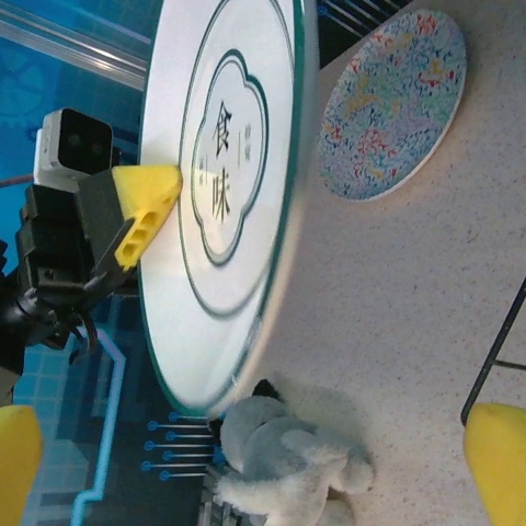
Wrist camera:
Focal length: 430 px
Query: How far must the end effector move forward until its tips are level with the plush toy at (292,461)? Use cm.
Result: about 25.3 cm
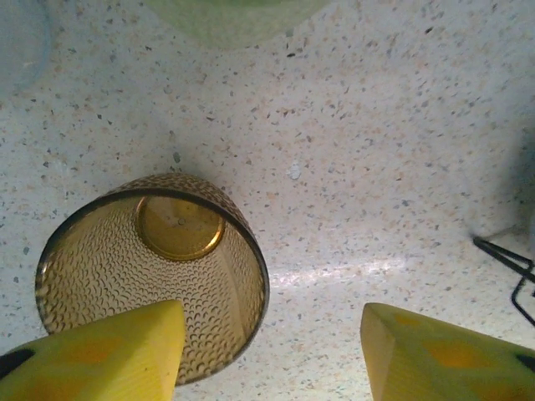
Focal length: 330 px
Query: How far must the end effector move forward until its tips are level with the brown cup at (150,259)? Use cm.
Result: about 7.0 cm
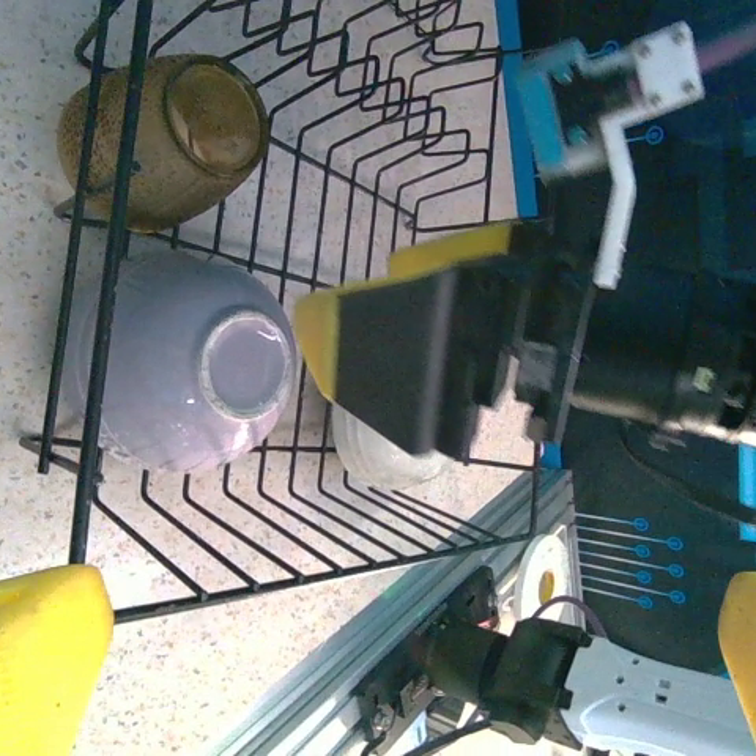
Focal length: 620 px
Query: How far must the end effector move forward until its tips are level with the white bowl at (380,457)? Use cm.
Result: about 26.7 cm
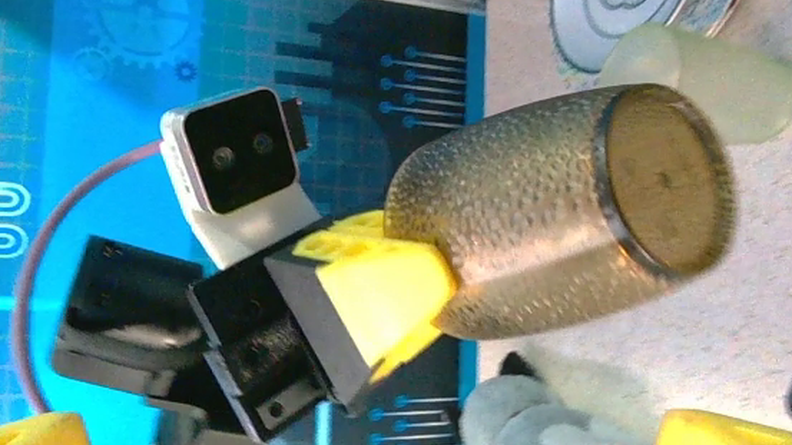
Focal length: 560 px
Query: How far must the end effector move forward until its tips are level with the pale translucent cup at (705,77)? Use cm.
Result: about 28.5 cm
